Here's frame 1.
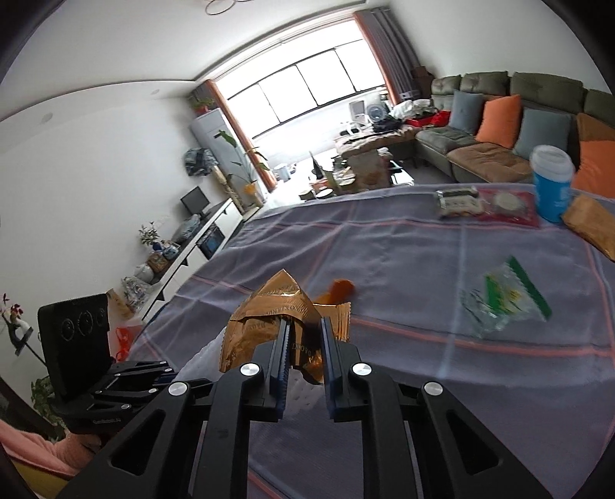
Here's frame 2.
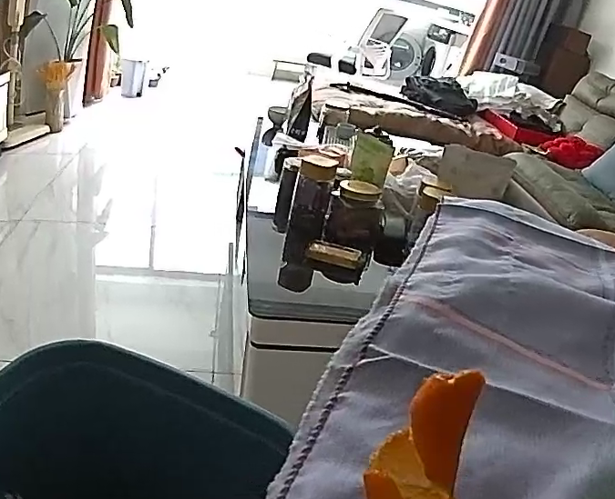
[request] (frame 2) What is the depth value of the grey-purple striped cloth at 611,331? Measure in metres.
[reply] 0.300 meters
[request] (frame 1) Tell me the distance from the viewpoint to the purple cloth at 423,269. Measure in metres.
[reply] 0.212 meters
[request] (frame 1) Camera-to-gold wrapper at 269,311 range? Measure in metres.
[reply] 0.127 meters
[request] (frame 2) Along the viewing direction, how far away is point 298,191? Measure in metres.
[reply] 1.152 meters
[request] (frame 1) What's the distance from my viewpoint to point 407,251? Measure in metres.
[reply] 0.242 meters
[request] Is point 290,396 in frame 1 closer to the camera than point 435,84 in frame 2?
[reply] yes
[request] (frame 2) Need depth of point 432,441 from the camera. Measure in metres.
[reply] 0.134 meters
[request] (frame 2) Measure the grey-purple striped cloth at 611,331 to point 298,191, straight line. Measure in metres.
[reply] 0.891 meters
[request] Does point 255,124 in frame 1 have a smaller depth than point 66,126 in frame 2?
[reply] no
